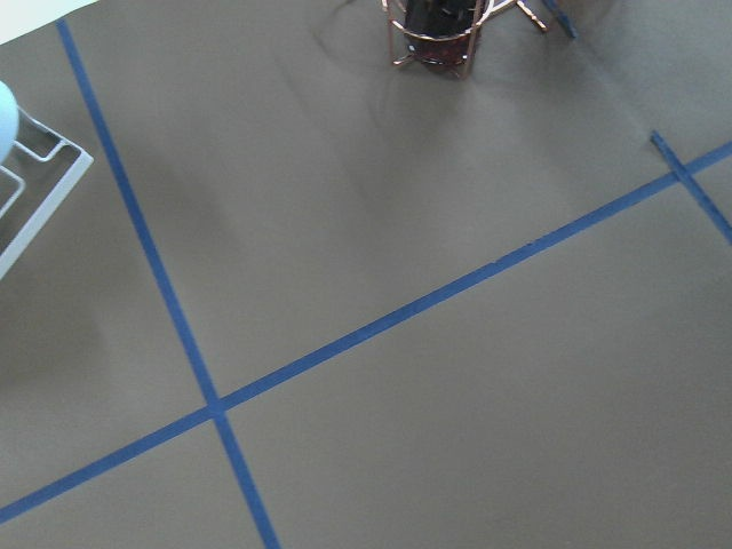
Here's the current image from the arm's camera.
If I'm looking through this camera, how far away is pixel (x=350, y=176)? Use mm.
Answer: 431 millimeters
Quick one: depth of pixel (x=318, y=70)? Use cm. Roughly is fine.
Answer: 46 centimeters
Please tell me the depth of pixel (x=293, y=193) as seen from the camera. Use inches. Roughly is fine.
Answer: 17 inches
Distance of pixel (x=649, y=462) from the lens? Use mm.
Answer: 357 millimeters
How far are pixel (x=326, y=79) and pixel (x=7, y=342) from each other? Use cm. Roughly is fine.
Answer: 33 centimeters
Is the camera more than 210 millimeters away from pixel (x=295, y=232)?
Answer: Yes
